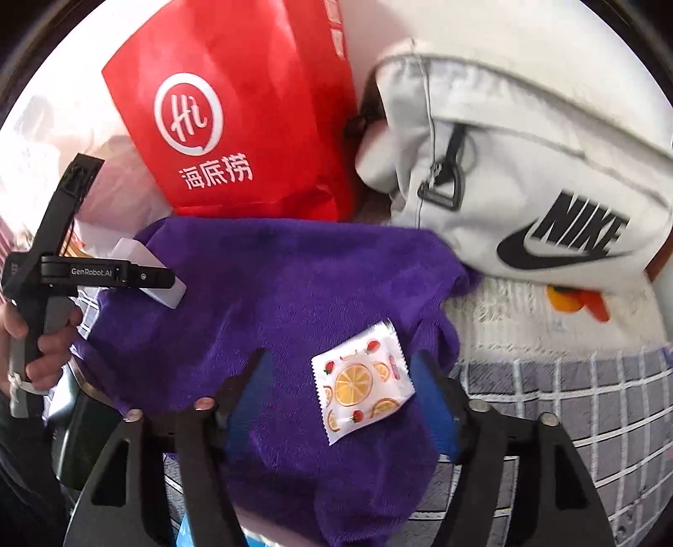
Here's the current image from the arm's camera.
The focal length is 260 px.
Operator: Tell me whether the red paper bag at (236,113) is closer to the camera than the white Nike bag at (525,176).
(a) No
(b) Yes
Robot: a
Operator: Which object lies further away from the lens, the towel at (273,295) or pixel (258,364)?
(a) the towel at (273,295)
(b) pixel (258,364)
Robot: a
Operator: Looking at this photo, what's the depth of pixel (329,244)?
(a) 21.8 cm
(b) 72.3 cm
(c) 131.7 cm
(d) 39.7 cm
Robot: a
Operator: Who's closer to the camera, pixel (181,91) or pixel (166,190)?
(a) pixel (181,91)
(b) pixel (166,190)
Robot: a
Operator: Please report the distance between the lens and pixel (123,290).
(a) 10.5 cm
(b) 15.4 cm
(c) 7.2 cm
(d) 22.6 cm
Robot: d
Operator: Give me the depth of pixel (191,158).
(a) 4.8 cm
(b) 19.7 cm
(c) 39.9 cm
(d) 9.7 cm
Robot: b
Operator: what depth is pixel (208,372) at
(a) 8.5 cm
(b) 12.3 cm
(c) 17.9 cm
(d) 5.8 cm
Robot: c
